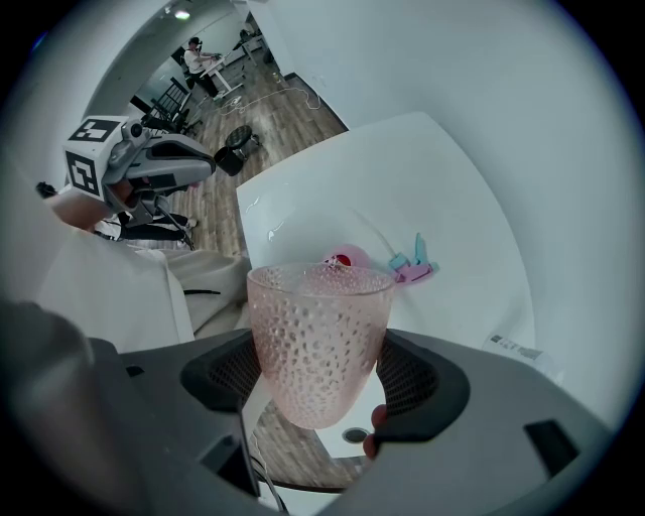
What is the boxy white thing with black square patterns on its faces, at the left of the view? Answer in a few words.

A cube with fiducial markers

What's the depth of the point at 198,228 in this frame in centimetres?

149.1

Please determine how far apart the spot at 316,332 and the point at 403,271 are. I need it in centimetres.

25.2

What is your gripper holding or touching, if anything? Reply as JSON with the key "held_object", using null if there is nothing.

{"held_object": "translucent pink dimpled cup"}

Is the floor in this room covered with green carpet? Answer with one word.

No

